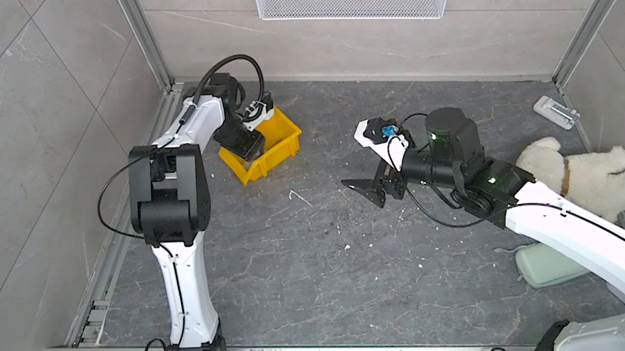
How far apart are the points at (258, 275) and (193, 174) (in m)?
0.399
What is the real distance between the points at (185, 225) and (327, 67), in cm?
75.5
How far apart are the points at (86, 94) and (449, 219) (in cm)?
85.4
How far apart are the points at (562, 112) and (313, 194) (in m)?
0.718
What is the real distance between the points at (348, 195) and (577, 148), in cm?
62.5
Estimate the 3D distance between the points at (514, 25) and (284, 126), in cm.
68.1
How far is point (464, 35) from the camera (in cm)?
115.4
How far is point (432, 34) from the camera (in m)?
1.159
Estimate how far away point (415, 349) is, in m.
0.785
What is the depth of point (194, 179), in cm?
56.5
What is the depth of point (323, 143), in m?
1.089
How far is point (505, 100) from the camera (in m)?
1.199
